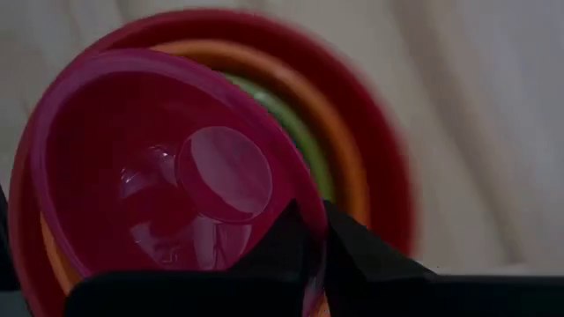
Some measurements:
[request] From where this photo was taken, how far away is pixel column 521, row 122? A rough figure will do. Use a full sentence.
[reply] From the lens, pixel column 521, row 122 is about 254 millimeters away.
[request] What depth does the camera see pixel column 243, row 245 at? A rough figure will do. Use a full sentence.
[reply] The depth of pixel column 243, row 245 is 117 millimeters.
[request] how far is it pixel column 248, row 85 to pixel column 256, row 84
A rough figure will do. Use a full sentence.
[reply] The actual distance between pixel column 248, row 85 and pixel column 256, row 84 is close to 5 millimeters.
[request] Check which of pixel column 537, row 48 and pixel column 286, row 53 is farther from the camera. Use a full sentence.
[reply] From the camera's viewpoint, the farther of pixel column 537, row 48 and pixel column 286, row 53 is pixel column 537, row 48.
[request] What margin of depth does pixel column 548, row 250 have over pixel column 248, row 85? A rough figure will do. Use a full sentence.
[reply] Along the optical axis, pixel column 548, row 250 is offset behind pixel column 248, row 85 by 70 millimeters.
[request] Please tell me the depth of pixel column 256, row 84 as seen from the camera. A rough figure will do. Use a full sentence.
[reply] Relative to the camera, pixel column 256, row 84 sits at a depth of 182 millimeters.
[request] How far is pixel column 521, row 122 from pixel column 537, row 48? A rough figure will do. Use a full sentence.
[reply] Going straight from pixel column 521, row 122 to pixel column 537, row 48 covers 67 millimeters.
